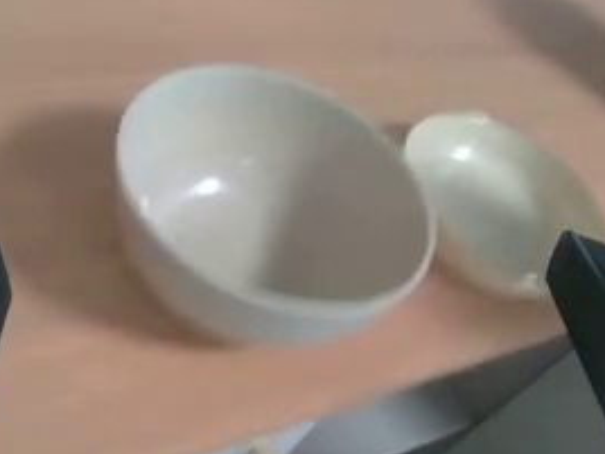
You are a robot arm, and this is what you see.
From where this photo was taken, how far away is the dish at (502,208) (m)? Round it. About 0.46 meters from the camera.
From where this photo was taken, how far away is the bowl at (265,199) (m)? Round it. About 0.36 meters from the camera.
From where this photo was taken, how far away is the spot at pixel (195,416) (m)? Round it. About 0.27 meters from the camera.
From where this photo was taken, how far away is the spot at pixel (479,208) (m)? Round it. About 0.45 meters from the camera.
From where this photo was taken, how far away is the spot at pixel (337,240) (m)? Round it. About 0.35 meters from the camera.
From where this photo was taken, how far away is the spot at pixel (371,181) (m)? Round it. About 0.35 meters from the camera.
